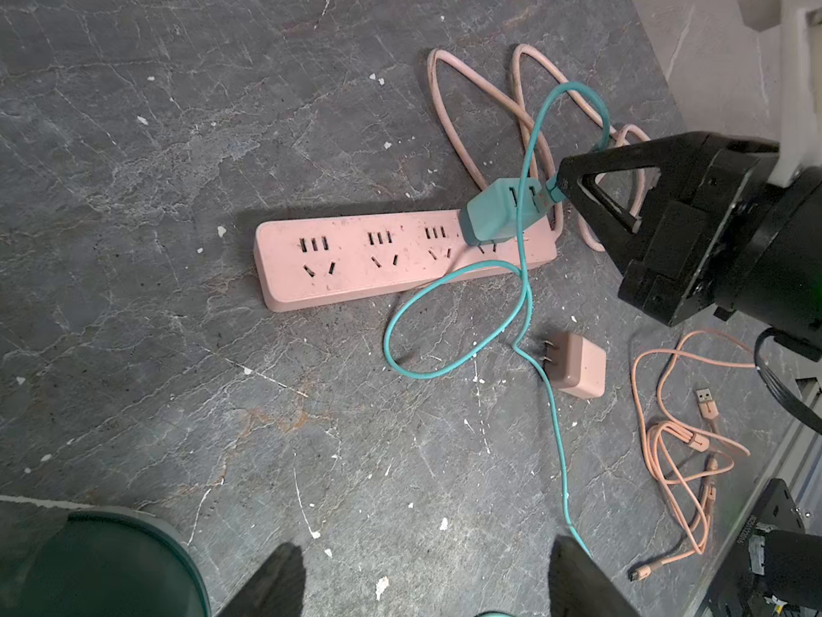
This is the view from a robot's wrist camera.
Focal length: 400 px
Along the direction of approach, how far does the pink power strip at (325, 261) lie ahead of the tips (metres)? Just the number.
0.162
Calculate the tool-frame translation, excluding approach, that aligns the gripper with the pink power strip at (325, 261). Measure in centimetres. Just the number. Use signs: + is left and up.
[5.7, 2.2]
